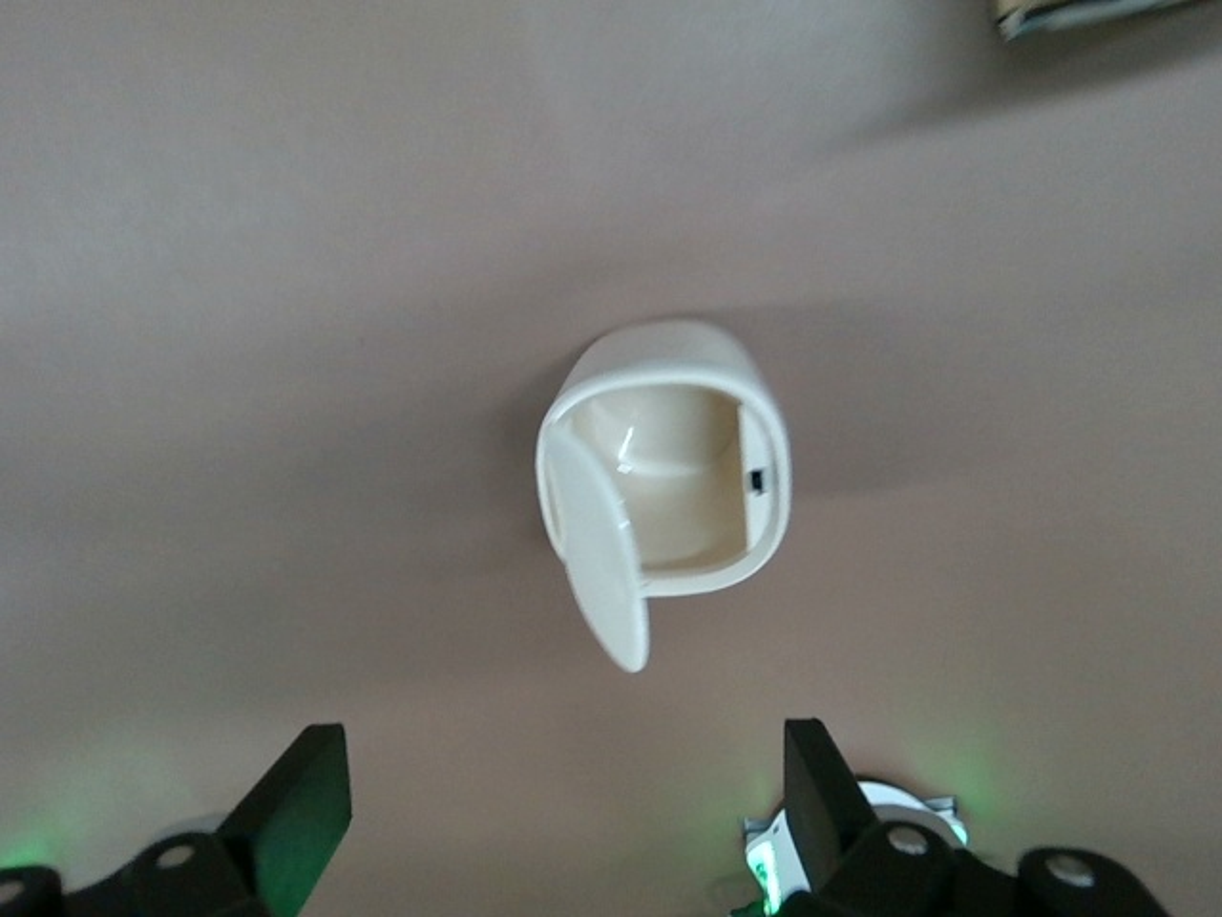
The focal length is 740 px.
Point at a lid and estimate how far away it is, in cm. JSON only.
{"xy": [600, 554], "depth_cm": 39.5}
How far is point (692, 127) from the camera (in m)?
0.443
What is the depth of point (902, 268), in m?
0.465
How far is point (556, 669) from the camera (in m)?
0.619
